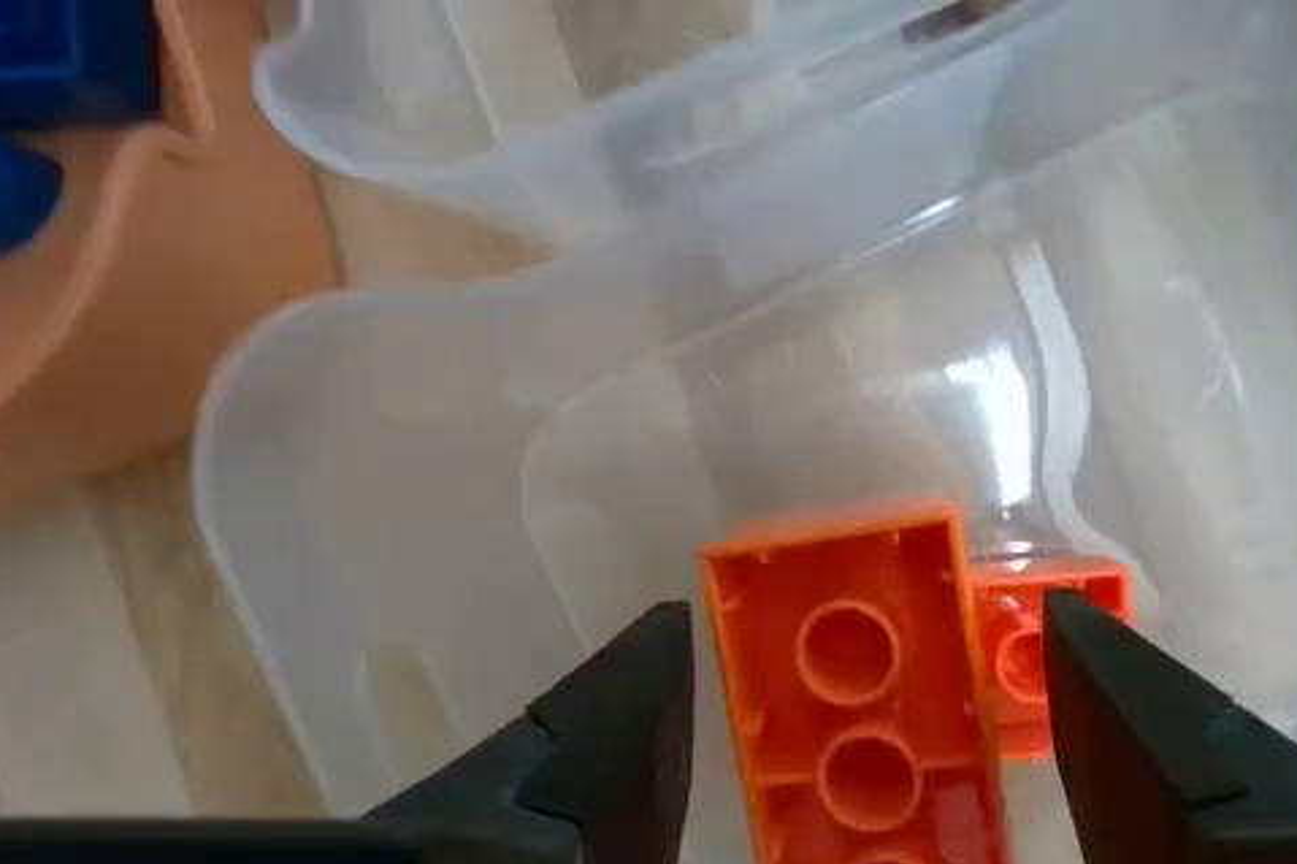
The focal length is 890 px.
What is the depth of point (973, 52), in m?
0.171
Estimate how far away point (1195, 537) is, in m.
0.168
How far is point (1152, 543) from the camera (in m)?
0.169
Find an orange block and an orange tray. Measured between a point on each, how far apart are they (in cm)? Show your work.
Orange block: at (838, 597), depth ≈ 11.9 cm
Orange tray: at (36, 361), depth ≈ 10.9 cm
Gap across the image ≈ 10.6 cm
Depth gap = 11.9 - 10.9 = 1.0 cm
Straight-line distance = sqrt(gap across the image^2 + depth gap^2) = sqrt(10.6^2 + 1.0^2) = 10.6 cm
